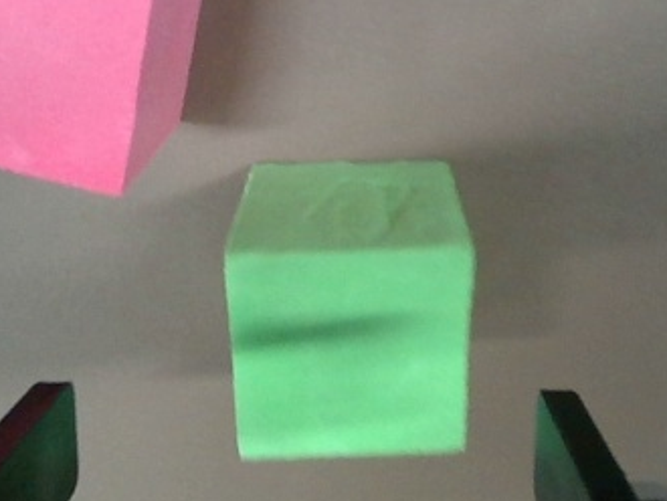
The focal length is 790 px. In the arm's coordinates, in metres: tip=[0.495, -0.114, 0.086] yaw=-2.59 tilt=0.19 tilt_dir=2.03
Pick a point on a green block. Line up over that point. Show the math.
Green block: at (352, 255)
Where the gripper would land: (316, 349)
Error right in the picture ≈ 0.010 m
Error up in the picture ≈ 0.026 m
Picture right, in the arm's axes = (cos(yaw), sin(yaw)) = (cos(-2.59), sin(-2.59)) = (-0.852, -0.524)
Picture up, in the arm's axes = (-sin(yaw), cos(yaw)) = (0.524, -0.852)
Move = error right · picture right + error up · picture up = 0.010 · (-0.852, -0.524) + 0.026 · (0.524, -0.852) = (0.005, -0.027) m
Target = tip + move = (0.495, -0.114) + (0.005, -0.027) = (0.500, -0.141) m
Distance to move = √(0.005² + (-0.027)²) = 0.027 m
Lined up already (within 0.02 m)? 0.027 ≥ 0.02, so no
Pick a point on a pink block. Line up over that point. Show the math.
Pink block: at (37, 13)
Where the gripper would land: (316, 349)
Error right in the picture ≈ -0.059 m
Error up in the picture ≈ 0.084 m
Picture right, in the arm's axes = (cos(yaw), sin(yaw)) = (cos(-2.59), sin(-2.59)) = (-0.852, -0.524)
Picture up, in the arm's axes = (-sin(yaw), cos(yaw)) = (0.524, -0.852)
Move = error right · picture right + error up · picture up = -0.059 · (-0.852, -0.524) + 0.084 · (0.524, -0.852) = (0.094, -0.041) m
Target = tip + move = (0.495, -0.114) + (0.094, -0.041) = (0.589, -0.155) m
Distance to move = √(0.094² + (-0.041)²) = 0.103 m
Lined up already (within 0.02 m)? 0.103 ≥ 0.02, so no
